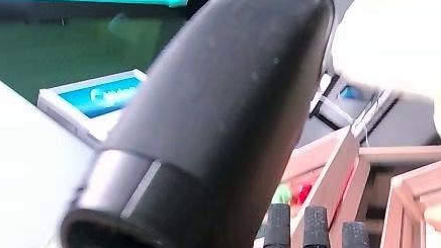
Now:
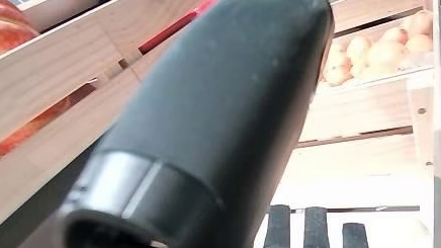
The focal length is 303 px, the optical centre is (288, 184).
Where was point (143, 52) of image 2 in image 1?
out of view
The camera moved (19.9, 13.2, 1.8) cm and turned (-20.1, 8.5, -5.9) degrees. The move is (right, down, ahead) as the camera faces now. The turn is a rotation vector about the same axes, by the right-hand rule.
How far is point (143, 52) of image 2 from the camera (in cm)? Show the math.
Match in image 1: out of view, so can't triangulate
Depth ≈ 44.9 cm
